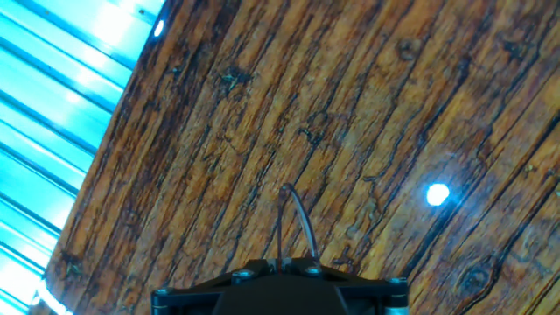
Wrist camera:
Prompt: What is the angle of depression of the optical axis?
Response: 82°

